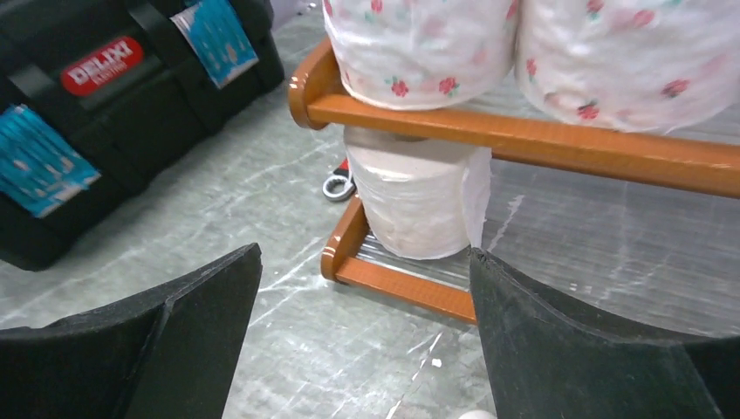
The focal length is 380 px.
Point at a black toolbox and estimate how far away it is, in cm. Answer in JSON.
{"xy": [132, 120], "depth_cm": 39.6}
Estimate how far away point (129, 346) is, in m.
0.073
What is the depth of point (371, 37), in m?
0.185
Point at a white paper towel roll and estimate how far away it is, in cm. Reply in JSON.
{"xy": [422, 179], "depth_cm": 23.3}
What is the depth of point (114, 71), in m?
0.374
